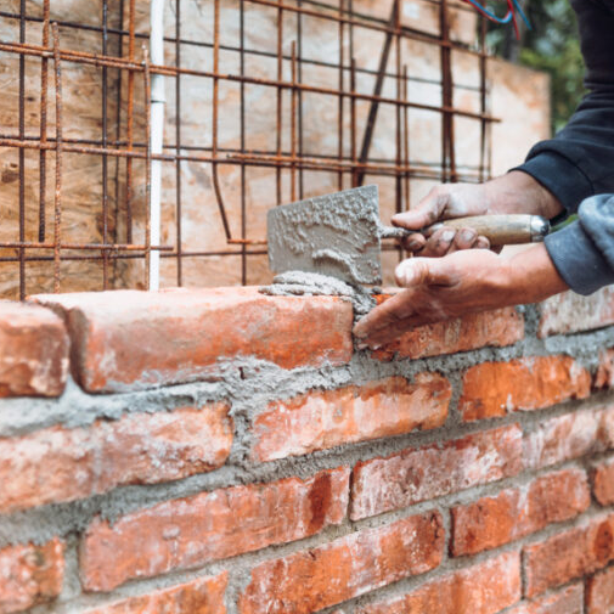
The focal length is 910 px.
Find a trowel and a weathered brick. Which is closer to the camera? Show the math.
Trowel: pixel (362, 234), depth ≈ 78.3 cm
Weathered brick: pixel (56, 465), depth ≈ 63.7 cm
Depths: 63.7 < 78.3
Closer to the camera: weathered brick
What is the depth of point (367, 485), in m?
0.78
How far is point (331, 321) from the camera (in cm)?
76.9
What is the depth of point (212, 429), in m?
0.70
